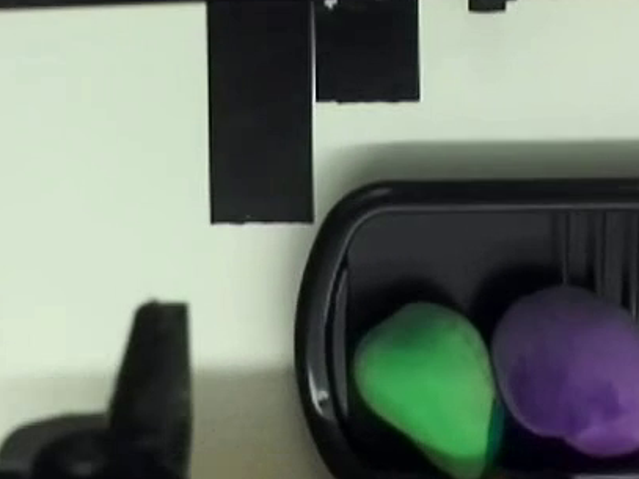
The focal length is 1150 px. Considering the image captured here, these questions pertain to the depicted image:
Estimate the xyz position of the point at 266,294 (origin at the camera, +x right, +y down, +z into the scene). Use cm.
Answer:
(-2.7, 2.7, 56.6)

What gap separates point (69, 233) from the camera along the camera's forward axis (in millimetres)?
556

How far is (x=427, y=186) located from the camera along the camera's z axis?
53.4cm

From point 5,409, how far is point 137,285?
0.298 ft

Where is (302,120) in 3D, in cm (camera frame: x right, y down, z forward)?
(-0.9, -5.8, 55.3)

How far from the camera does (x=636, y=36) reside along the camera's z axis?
55.5 cm

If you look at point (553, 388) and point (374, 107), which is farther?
point (374, 107)

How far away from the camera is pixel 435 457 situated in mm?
539

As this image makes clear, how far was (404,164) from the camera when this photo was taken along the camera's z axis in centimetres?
55.9

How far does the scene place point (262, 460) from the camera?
1.901ft

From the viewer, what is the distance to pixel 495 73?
0.554 metres

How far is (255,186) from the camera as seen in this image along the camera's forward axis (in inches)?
21.92

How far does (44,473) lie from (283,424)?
46.9cm

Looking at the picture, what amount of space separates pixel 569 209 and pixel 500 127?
0.052m

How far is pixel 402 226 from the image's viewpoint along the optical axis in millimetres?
555

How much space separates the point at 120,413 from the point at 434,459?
1.410 ft

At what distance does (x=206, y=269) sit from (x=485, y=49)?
0.172 metres

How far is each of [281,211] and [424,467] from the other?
14.2cm

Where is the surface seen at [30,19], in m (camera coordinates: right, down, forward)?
(-0.137, -0.105, 0.538)

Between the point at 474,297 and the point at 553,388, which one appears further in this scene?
the point at 474,297
